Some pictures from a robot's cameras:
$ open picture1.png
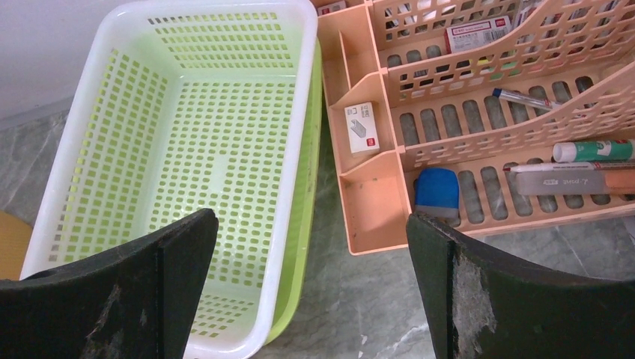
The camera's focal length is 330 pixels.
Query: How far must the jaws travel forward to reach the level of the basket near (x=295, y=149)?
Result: 12.3 centimetres
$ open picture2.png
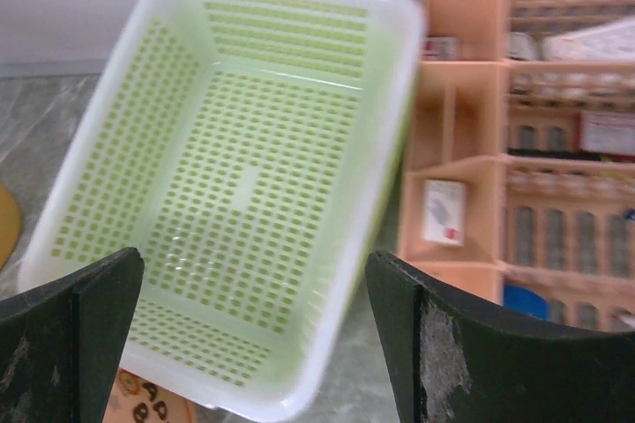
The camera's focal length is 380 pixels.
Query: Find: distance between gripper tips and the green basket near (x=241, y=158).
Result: 27.9 centimetres
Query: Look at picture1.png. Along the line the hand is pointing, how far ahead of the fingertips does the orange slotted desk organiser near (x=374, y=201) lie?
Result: 13.5 centimetres
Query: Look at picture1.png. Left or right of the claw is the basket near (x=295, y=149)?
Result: left
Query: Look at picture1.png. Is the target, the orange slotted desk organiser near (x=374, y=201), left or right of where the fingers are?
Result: right
